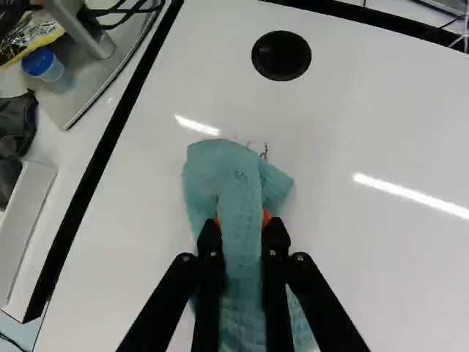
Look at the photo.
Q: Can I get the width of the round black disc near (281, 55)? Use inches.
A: 3.5 in.
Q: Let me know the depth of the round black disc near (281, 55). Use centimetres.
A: 26.0 cm.
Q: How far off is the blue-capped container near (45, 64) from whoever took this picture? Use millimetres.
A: 290 mm.
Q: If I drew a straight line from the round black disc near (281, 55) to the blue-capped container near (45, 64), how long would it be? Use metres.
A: 0.407 m.
